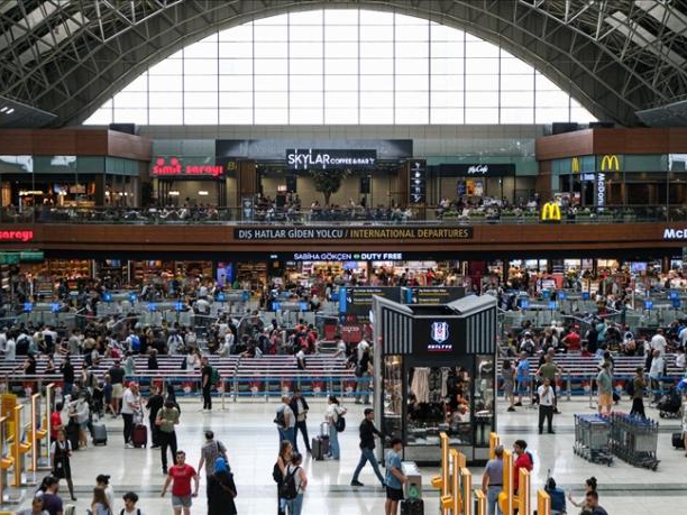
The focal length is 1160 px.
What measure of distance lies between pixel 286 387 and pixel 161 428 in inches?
261

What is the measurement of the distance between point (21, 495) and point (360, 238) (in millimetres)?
30674

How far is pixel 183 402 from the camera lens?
88.2 feet

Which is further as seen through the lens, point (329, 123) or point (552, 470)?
point (329, 123)

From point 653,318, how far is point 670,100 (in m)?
20.4

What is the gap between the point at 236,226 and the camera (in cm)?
4858

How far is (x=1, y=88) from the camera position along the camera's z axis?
168ft

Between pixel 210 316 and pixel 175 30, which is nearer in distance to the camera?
pixel 210 316

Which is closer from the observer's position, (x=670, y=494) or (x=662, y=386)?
(x=670, y=494)

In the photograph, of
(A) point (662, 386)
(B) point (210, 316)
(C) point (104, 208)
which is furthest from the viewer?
(C) point (104, 208)

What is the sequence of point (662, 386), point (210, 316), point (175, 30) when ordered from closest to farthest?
point (662, 386) → point (210, 316) → point (175, 30)

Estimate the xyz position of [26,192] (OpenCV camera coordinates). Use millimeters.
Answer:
(-14304, -2937, 52051)

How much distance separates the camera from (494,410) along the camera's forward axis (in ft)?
65.9

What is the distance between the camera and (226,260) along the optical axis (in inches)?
1958

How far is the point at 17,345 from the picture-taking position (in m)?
30.7

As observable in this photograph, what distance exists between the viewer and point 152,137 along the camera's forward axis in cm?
5860

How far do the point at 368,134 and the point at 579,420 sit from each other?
130 feet

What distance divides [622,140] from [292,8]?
17.8 m

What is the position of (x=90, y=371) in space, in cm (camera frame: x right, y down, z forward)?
(-543, 246, 2476)

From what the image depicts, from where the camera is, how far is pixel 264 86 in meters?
59.1

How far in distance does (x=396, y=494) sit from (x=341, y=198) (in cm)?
4422

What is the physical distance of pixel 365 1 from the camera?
58263mm

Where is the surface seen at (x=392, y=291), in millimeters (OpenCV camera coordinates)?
(1303, 899, 30889)
